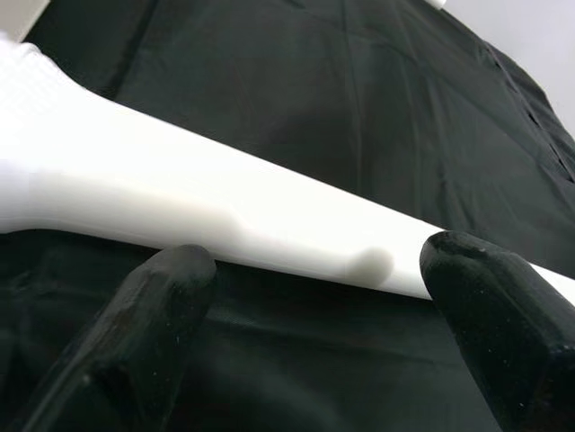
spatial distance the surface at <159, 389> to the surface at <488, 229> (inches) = 9
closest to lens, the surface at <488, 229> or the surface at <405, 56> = surface at <488, 229>
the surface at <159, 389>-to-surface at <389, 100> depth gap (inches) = 7
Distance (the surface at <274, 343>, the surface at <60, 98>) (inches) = 4
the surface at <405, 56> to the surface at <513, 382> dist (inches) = 13
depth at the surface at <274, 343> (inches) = 5
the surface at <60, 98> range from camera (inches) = 4
